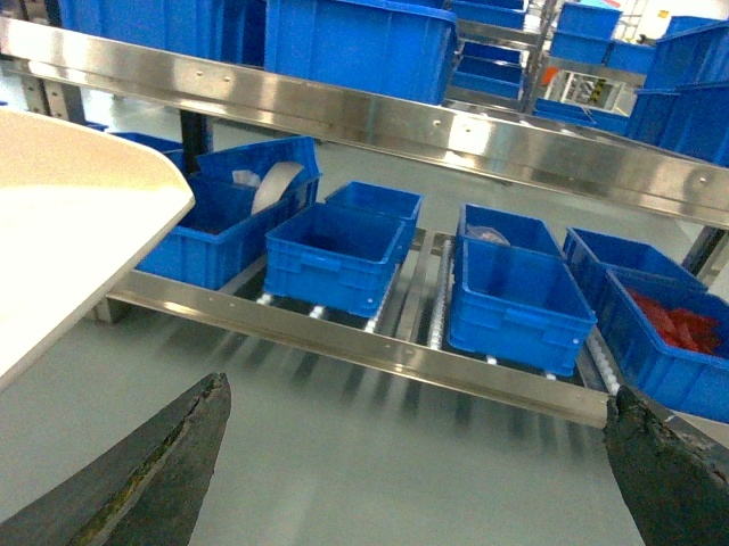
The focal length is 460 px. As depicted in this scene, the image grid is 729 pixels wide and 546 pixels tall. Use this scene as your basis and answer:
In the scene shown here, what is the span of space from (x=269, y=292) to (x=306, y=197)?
2.256 ft

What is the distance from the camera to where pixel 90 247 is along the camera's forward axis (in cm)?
26.6

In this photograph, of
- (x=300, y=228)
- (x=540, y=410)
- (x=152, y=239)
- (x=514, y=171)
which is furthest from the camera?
(x=300, y=228)

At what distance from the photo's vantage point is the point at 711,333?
133.9 centimetres

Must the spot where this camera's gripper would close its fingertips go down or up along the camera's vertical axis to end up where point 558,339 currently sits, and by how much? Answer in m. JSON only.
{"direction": "down", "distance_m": 0.114}

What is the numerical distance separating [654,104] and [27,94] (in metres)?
1.667

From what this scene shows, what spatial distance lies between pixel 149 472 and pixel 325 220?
5.089 feet

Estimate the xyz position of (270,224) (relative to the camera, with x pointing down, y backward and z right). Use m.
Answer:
(-0.188, -1.470, -0.326)

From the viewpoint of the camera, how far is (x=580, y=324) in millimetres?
1071

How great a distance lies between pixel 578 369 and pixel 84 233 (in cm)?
116.3

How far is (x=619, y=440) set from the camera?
96 millimetres

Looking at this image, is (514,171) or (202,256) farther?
(202,256)

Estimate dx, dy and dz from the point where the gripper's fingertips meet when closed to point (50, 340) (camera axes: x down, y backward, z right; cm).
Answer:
(0.4, -10.8, -15.7)

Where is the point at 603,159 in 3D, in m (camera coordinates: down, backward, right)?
(-0.222, -0.816, 0.415)

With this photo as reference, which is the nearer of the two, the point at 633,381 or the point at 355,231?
the point at 633,381

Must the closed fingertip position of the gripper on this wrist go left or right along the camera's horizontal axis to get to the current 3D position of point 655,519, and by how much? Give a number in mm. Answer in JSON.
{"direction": "right", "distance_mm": 44}

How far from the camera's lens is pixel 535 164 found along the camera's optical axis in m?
0.836

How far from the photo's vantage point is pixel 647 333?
3.584 feet

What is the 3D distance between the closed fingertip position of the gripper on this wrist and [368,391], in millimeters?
1410

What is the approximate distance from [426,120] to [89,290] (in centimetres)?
71.4

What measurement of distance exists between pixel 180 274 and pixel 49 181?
941 mm

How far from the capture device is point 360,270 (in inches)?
45.57

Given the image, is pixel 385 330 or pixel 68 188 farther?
pixel 385 330

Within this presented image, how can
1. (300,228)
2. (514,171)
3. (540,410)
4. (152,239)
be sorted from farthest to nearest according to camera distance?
(300,228), (540,410), (514,171), (152,239)

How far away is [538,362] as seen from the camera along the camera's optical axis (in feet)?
3.716

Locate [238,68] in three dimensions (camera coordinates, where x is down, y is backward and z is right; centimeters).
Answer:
(-40.7, -86.1, -25.2)

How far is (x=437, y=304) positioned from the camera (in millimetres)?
1394
